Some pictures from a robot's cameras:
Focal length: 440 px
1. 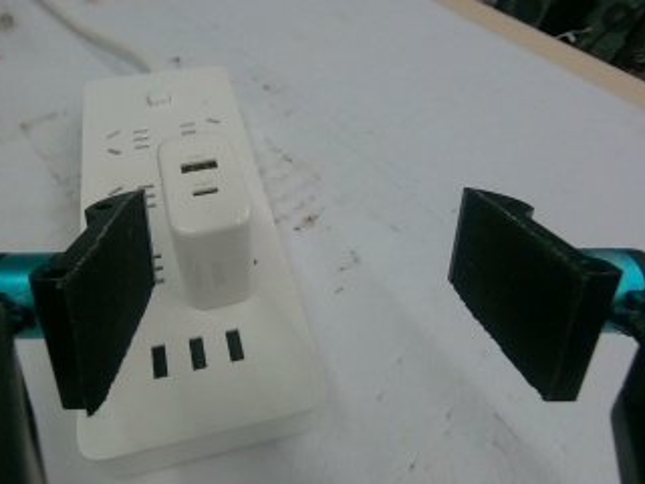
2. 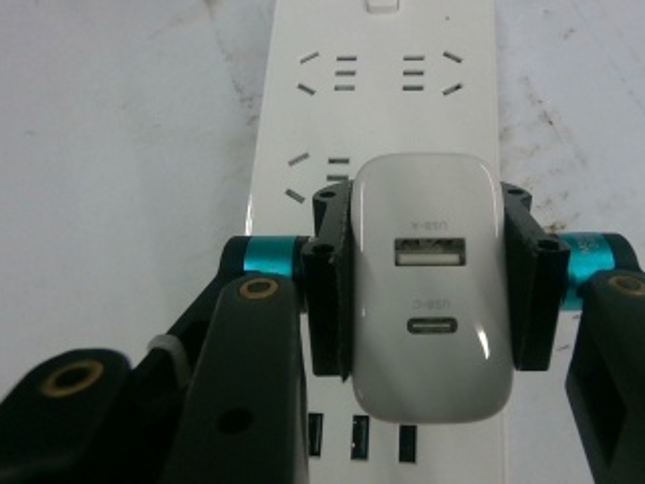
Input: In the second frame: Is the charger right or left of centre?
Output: right
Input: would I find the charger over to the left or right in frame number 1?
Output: left
